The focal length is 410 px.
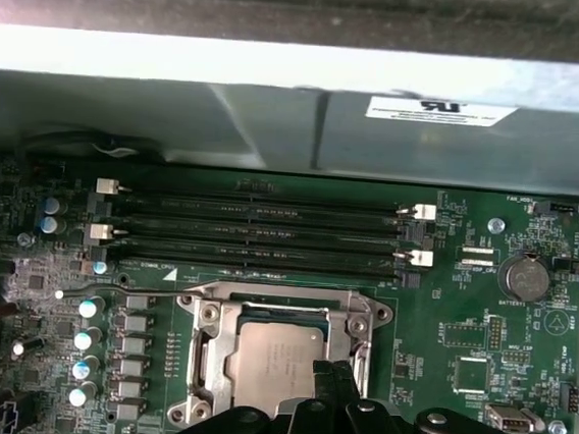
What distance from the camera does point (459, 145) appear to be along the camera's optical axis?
11.6 centimetres

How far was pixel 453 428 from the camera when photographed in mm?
101

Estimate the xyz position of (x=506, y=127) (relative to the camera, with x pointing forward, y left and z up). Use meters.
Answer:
(0.095, -0.052, 0.022)

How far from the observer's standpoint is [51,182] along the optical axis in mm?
201

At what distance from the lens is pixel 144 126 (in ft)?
0.50

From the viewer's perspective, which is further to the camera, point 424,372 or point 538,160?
point 424,372

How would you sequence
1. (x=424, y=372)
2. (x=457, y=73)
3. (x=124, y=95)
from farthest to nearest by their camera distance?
(x=424, y=372) > (x=124, y=95) > (x=457, y=73)

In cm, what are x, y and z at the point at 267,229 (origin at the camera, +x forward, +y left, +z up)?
(19.4, 1.0, -0.6)

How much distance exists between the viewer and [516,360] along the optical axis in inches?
7.49

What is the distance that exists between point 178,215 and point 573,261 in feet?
0.62

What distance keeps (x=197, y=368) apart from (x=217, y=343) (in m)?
0.02

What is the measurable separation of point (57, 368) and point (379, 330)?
0.16 m

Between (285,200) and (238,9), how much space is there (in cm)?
14.8

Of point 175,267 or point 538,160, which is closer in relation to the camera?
point 538,160

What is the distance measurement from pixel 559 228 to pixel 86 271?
0.755 feet

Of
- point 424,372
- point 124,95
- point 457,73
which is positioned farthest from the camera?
point 424,372

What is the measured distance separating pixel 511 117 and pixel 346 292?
0.398 feet

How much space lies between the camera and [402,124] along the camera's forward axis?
10.2 cm

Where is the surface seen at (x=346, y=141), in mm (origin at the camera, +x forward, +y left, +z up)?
(126, -18, 24)

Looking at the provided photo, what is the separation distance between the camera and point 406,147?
126 millimetres

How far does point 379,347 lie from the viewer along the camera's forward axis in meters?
0.19

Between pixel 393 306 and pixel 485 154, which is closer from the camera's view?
pixel 485 154

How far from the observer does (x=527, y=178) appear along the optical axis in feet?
0.51
